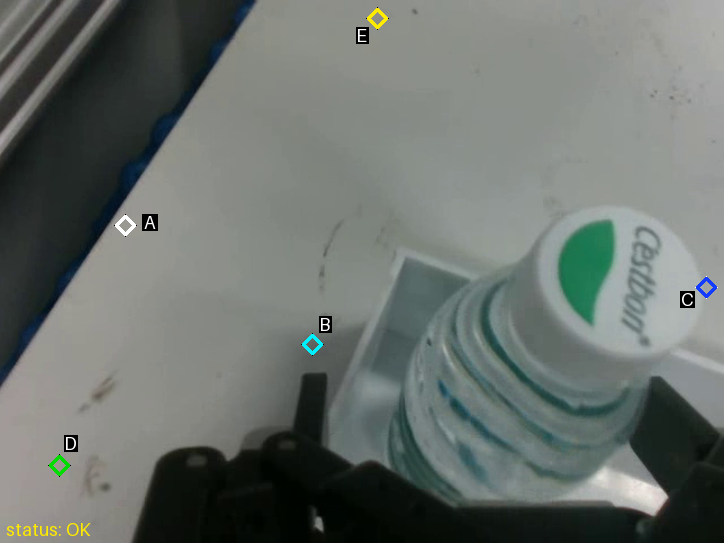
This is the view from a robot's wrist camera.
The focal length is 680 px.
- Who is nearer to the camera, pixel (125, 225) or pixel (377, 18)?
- pixel (125, 225)
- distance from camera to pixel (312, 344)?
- 321 mm
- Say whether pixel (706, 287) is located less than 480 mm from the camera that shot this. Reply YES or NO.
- YES
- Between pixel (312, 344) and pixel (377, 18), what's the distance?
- 209 mm
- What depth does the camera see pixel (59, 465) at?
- 292 mm
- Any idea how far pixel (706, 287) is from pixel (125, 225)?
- 292 mm
